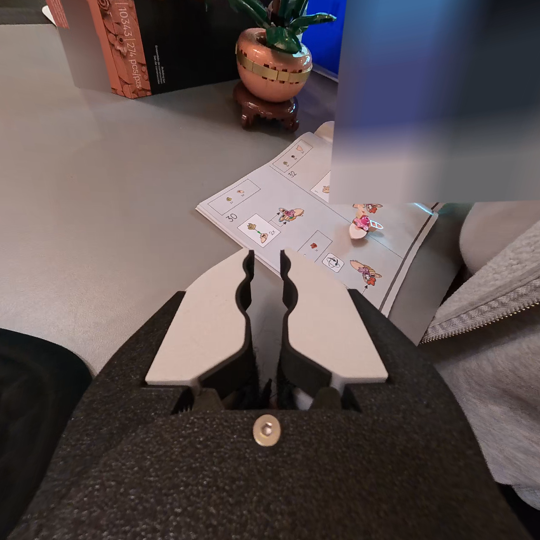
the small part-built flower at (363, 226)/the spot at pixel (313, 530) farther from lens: small part-built flower at (363, 226)
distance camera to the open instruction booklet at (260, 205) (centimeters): 22
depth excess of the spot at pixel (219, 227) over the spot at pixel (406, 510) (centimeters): 16
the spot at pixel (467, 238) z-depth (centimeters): 22
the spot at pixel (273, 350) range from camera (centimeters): 16
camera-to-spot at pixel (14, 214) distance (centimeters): 16
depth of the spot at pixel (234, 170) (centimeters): 24
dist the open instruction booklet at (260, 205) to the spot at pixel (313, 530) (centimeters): 21
